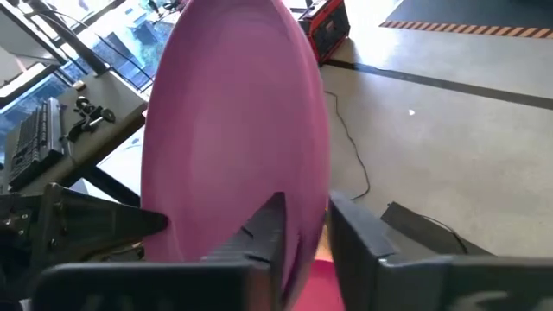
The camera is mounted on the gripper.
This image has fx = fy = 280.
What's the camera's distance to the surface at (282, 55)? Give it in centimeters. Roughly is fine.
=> The camera is 13 centimeters from the surface at (282, 55).
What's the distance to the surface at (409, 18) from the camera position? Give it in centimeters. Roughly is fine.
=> It's 235 centimeters away.
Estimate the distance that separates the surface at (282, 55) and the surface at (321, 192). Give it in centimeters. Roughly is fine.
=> Around 7 centimeters.
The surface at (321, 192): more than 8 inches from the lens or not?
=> nope
